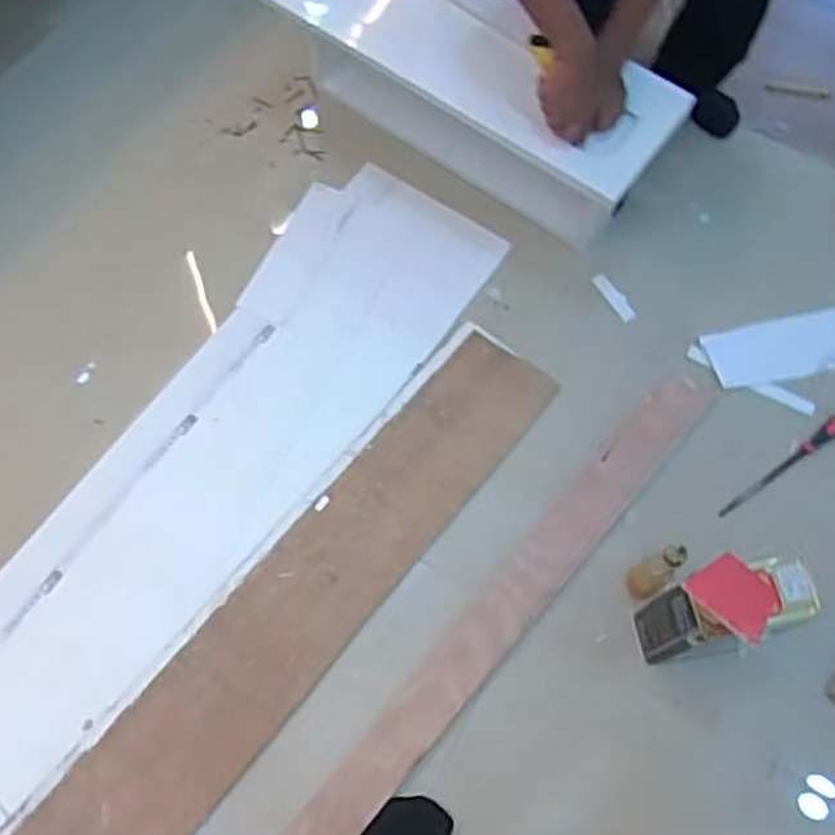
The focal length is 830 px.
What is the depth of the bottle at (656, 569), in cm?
122.3
